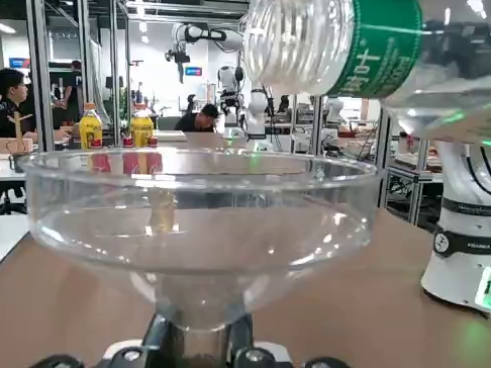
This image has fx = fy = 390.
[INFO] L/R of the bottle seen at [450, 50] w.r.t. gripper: right
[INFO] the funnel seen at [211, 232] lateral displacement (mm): 5 to the right
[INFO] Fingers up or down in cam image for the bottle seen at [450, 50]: up
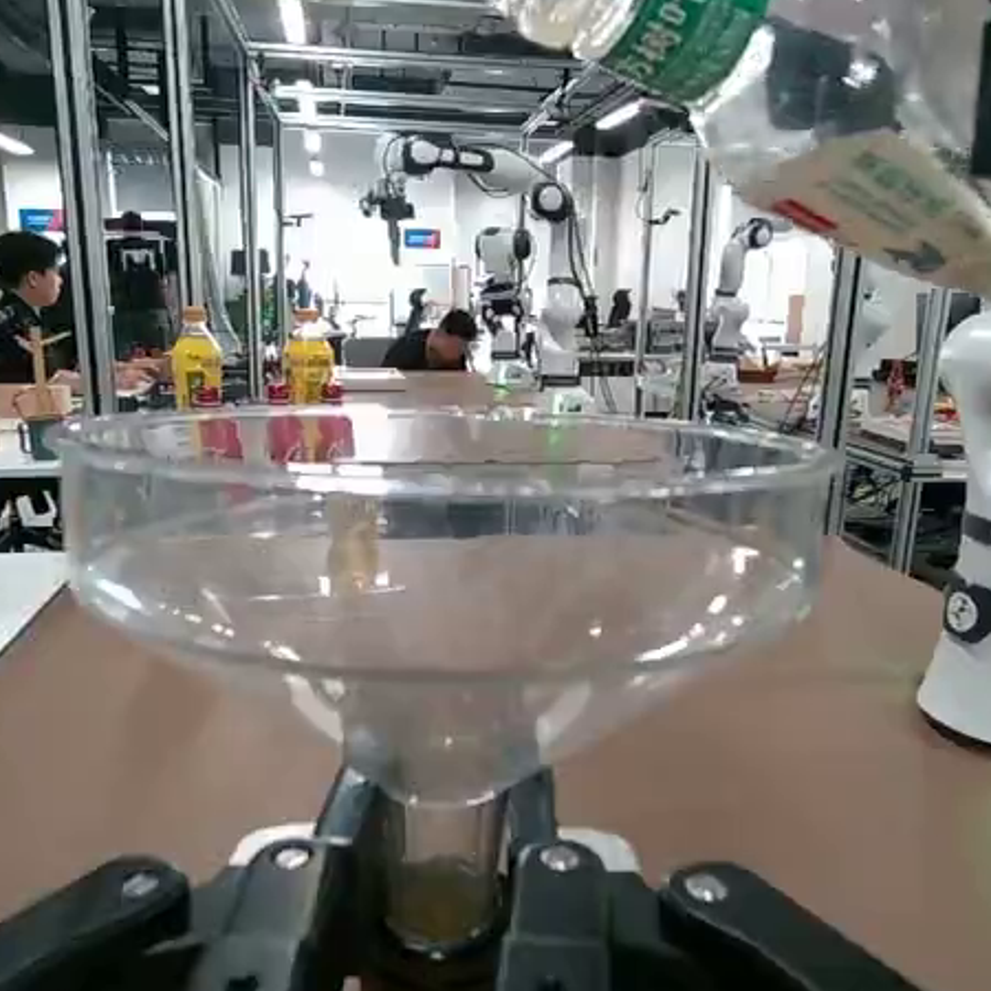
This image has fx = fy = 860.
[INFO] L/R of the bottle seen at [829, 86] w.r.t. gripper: right
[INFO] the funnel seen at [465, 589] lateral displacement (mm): 6 to the right
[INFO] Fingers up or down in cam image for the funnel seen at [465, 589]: up
